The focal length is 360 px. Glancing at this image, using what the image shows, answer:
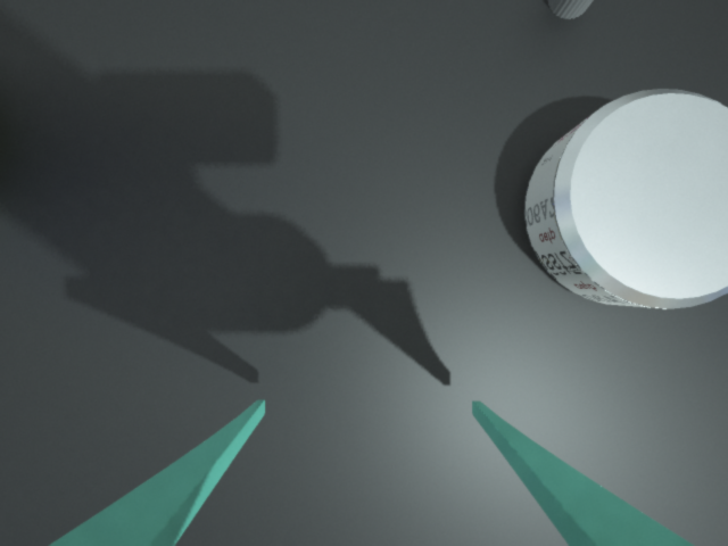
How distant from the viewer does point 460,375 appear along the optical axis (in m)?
0.17

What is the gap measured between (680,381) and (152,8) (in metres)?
0.31

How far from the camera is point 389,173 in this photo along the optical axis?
17.2 cm

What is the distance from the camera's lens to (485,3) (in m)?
0.17

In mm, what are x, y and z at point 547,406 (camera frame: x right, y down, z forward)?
(85, 62, 167)

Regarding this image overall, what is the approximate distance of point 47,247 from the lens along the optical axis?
0.572ft

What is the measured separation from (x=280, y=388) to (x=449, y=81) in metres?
0.17

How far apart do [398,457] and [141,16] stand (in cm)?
24.6

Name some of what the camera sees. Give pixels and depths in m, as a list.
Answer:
- can [637,203]: 0.135 m

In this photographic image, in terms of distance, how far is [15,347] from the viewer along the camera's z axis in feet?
0.57

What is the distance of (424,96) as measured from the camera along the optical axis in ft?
0.57

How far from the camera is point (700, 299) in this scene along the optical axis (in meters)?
0.14

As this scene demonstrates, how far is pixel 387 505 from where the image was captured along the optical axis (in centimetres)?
16.7

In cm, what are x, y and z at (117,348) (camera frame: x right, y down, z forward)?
(-11.7, 3.6, 17.2)

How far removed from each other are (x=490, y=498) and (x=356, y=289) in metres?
0.11
